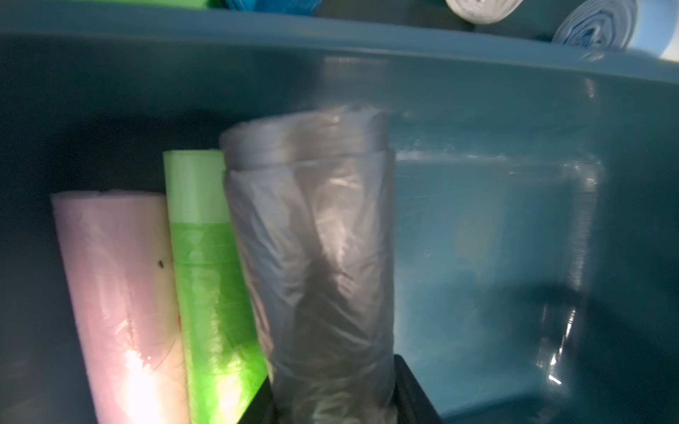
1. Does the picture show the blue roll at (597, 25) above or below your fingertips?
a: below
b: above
b
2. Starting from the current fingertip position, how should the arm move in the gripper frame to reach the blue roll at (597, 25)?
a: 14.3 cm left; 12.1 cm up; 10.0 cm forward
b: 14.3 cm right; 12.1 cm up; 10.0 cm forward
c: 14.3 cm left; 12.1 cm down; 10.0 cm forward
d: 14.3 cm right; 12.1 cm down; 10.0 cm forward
b
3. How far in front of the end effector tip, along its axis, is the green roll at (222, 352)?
0.9 cm
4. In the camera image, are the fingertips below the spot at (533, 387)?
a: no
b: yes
a
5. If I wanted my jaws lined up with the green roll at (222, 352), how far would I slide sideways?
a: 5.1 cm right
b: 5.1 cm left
b
